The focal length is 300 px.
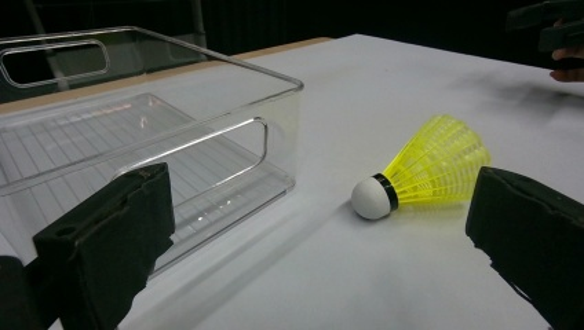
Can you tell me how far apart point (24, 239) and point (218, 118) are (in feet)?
0.287

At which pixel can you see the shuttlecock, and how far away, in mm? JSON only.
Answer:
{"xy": [419, 171], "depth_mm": 189}

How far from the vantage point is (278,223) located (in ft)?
0.637

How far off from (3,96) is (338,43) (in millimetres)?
535

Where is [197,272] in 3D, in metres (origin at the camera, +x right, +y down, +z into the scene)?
(-0.051, 0.058, 0.161)

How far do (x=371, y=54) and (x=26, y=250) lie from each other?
0.574 metres

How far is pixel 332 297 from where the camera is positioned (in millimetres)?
153

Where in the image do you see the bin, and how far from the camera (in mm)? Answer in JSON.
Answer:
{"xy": [139, 131], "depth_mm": 289}

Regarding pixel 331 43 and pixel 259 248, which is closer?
pixel 259 248

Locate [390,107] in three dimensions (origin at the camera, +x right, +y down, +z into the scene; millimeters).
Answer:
(118, -69, 358)

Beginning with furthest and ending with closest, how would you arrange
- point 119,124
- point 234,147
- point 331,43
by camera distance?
1. point 331,43
2. point 119,124
3. point 234,147

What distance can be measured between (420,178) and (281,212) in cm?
9.3

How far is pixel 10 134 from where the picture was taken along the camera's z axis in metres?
0.279

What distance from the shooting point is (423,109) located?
35.9 cm

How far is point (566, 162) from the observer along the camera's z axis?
269mm

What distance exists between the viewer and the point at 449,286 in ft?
0.528

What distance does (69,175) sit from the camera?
0.356ft

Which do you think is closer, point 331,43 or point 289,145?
point 289,145

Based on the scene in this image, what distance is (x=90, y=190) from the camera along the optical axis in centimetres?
11.4
